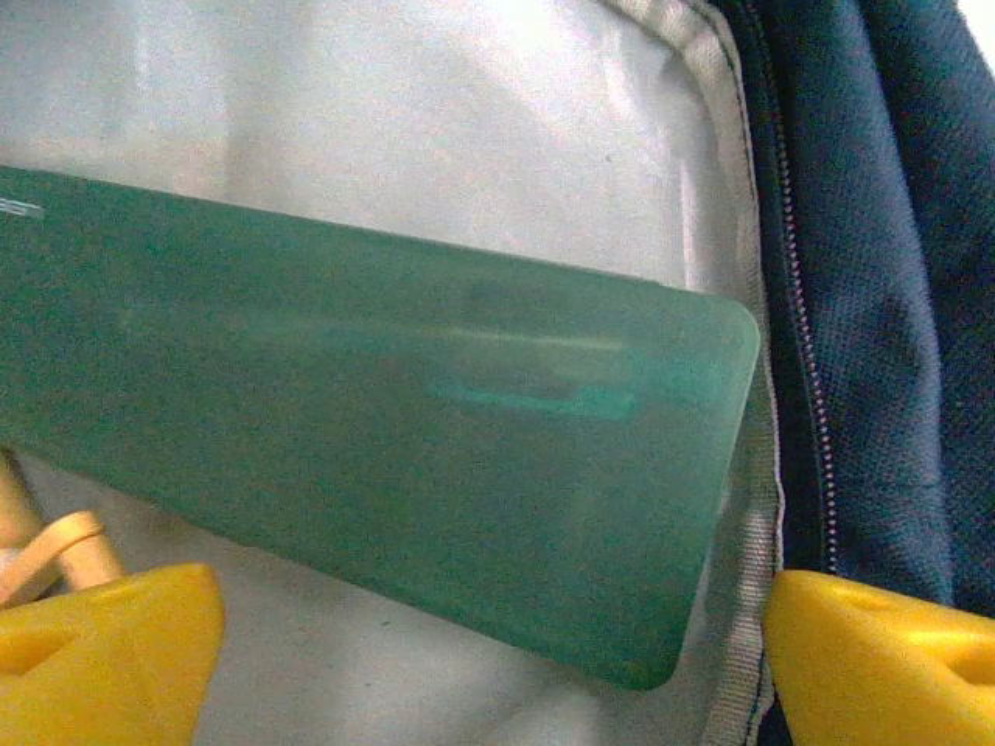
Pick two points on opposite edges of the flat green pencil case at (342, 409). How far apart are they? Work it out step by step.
Actual span: about 6.4 cm
Edge pixels: (304, 563), (387, 236)
Span in the image = sqrt((387 - 304)^2 + (563 - 236)^2) = 337 px
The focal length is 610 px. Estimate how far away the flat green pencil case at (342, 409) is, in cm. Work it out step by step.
Depth = focal length * actual span / span in the image = 610 * 6.4 / 337 = 11.6 cm
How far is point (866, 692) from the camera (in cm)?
7.0
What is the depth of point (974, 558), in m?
0.105
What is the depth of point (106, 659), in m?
0.068
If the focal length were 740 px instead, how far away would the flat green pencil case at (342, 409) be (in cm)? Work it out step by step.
Depth = focal length * actual span / span in the image = 740 * 6.4 / 337 = 14.1 cm
